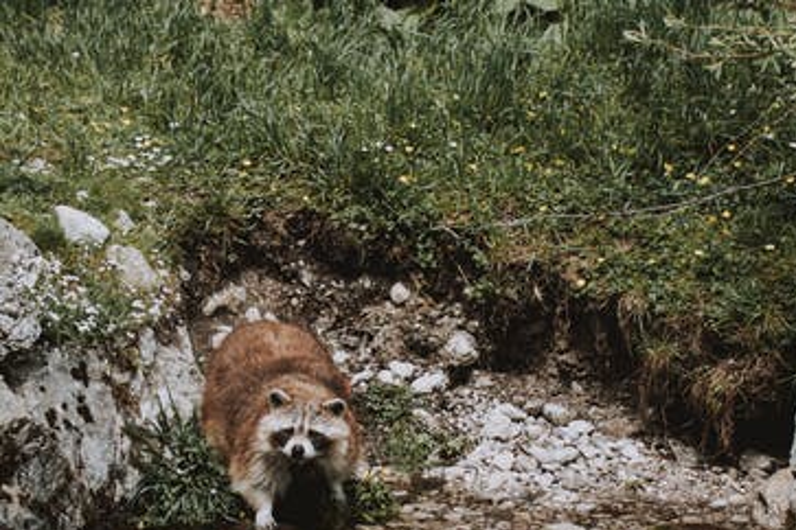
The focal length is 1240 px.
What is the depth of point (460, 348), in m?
7.12
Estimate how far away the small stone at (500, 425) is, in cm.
679.3
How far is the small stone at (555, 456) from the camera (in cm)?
661.3
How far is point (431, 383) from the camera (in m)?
6.97
